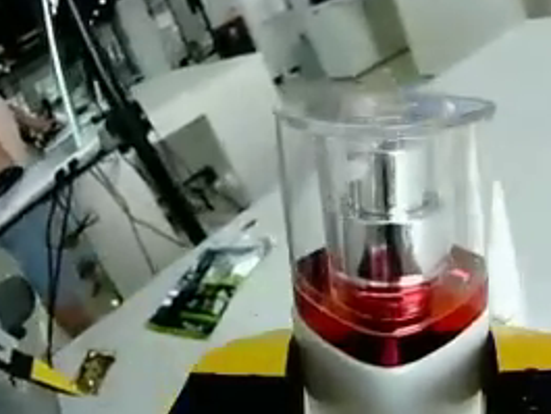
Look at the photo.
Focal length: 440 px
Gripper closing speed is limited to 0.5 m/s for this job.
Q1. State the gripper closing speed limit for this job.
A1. The gripper closing speed limit is 0.5 m/s.

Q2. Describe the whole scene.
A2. A bottle with a clear cap, a silver top and a red section stands close to the camera, with yellow and black parts on either side of it. A white table behind it holds a flat packet and a small gold-coloured item. The blurry background is a cluttered room with pale box-like shapes, cables and a dark pole.

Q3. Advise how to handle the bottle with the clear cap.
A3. Grip the body gently, keeping it upright

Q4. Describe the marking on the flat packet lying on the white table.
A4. Green and black print

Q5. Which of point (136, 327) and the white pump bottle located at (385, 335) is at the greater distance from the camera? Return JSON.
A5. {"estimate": "point (136, 327)"}

